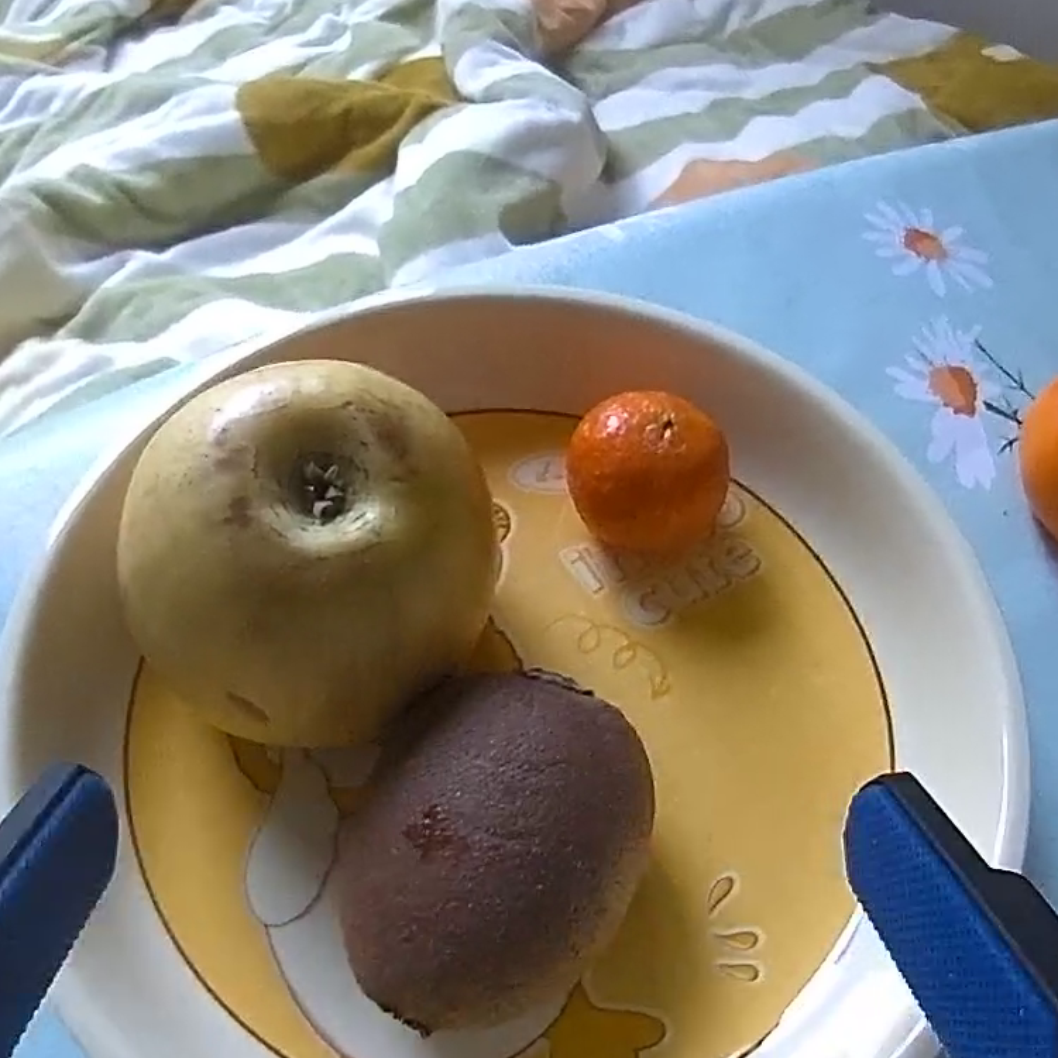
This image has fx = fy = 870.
Input: What's the grasp width for the yellow apple at [303, 549]? Report lengths in centimetres. A rough figure will do.
Output: 6 centimetres.
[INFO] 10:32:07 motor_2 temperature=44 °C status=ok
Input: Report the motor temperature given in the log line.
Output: The logged motor temperature is 44 °C.
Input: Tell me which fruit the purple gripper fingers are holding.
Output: The gripper fingers are blue and black rather than purple, and they aren't holding any fruit.
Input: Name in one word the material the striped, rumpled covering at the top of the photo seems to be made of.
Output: Fabric
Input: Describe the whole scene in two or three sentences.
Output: A round plate with a pale rim and a yellow printed centre holds a yellowish-green apple, a brown kiwi and a small orange citrus fruit. The plate sits on a light blue surface printed with daisies, with part of another orange fruit at the right edge and rumpled striped fabric behind. Two blue and black gripper fingers reach in from the lower left and lower right.
